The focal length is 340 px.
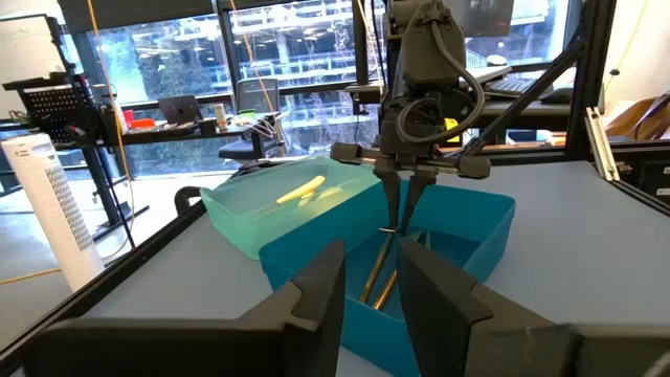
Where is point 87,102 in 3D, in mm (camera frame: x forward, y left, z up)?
(1966, 1471, 527)

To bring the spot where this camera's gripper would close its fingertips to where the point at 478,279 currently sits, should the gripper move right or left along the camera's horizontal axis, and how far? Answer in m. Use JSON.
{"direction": "right", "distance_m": 0.128}

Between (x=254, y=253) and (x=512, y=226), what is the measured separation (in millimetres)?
353

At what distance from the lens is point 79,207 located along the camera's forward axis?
5.563 ft

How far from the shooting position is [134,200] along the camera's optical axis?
3.240 m

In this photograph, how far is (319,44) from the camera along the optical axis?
10.710 ft

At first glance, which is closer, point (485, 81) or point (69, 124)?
point (485, 81)

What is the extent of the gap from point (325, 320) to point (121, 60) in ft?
14.058

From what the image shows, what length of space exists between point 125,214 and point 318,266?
128.02 inches

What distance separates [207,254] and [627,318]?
1.562ft

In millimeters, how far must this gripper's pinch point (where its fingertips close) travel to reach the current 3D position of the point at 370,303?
256

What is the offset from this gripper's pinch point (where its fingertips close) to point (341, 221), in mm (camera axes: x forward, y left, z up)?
(321, 5, -18)

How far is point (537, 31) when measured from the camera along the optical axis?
309.0 centimetres

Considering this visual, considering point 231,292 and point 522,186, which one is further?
point 522,186

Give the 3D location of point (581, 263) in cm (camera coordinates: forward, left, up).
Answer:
(37.7, -27.3, -8.0)

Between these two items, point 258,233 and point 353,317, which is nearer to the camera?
point 353,317

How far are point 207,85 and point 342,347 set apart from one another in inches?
144.55

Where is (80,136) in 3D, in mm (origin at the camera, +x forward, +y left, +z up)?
(2025, 1559, 334)

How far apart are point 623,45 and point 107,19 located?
4.490 m

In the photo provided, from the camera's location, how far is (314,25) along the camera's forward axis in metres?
3.207

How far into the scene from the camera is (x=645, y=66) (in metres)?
2.507

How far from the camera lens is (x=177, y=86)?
3.513m

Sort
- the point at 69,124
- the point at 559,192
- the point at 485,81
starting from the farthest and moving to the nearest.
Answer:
1. the point at 69,124
2. the point at 485,81
3. the point at 559,192

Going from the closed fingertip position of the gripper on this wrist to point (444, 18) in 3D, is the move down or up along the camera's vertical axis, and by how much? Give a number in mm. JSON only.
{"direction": "up", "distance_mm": 181}

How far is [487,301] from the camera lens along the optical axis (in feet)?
0.214

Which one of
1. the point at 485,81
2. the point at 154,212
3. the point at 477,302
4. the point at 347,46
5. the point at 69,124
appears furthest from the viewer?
the point at 347,46

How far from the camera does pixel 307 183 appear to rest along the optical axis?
0.639 m
